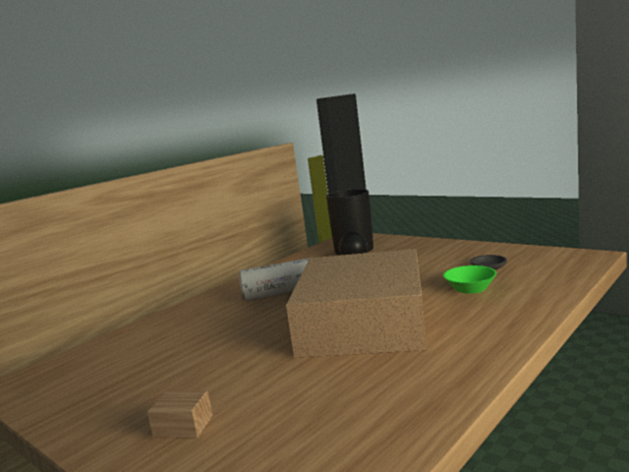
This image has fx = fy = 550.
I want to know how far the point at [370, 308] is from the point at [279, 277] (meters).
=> 0.278
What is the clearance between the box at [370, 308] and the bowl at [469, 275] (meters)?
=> 0.039
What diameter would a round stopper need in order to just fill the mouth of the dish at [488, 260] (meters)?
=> 0.054
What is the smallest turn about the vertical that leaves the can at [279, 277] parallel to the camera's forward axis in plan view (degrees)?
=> 82
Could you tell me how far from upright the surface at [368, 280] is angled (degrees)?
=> 90
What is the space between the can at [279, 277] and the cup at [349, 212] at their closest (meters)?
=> 0.158
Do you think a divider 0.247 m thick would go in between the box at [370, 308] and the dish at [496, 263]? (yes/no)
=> No
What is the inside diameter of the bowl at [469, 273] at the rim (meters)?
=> 0.076
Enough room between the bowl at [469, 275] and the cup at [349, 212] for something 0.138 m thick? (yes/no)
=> Yes
